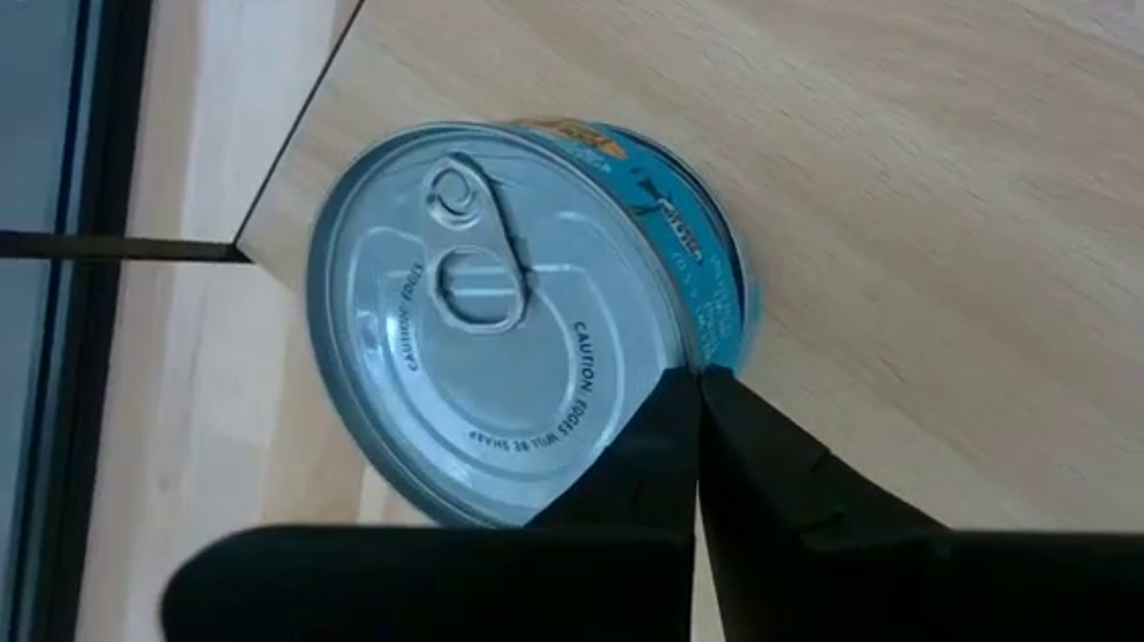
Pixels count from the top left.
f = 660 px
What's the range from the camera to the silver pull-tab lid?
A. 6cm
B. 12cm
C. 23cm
B.
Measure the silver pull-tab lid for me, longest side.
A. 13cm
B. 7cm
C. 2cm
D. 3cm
D.
